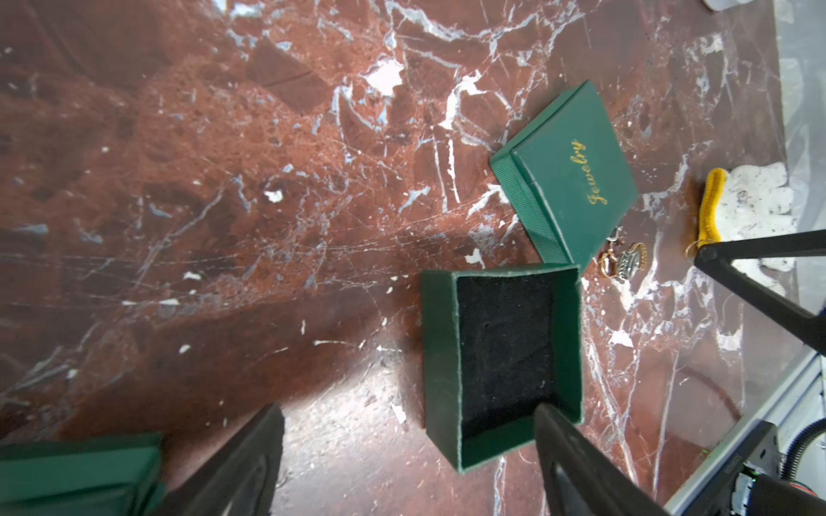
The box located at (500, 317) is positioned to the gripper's right.
